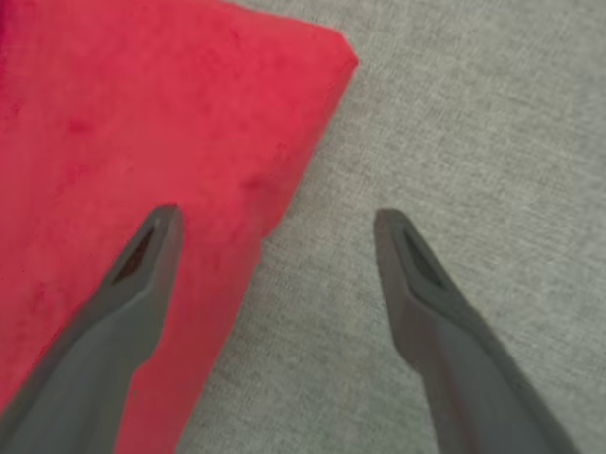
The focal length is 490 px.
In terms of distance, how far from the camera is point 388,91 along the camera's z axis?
0.484 ft

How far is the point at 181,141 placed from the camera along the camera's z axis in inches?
5.46

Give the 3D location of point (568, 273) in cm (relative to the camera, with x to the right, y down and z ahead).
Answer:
(7.3, 1.2, 14.2)

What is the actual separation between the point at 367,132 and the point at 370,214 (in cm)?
2.5

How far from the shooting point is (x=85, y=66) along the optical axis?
14.0cm

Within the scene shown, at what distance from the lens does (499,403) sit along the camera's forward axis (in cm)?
6.9

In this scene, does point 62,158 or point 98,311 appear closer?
point 98,311

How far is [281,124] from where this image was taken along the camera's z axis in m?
0.137

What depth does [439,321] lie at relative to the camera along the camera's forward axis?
0.265ft

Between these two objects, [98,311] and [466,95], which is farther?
[466,95]

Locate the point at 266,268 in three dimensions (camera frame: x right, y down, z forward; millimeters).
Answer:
(-11, 12, 149)

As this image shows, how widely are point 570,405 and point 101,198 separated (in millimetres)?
144

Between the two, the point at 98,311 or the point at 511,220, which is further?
the point at 511,220

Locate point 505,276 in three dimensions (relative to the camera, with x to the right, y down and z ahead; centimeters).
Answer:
(5.6, 1.3, 14.4)

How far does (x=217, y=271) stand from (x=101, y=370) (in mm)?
71

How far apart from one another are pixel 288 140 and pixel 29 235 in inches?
3.37

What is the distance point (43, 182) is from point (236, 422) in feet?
0.309

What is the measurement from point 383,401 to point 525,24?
0.390 feet

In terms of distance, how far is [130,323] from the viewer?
0.079 m

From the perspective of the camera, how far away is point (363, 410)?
147mm

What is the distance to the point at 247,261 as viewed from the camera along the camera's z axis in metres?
0.142
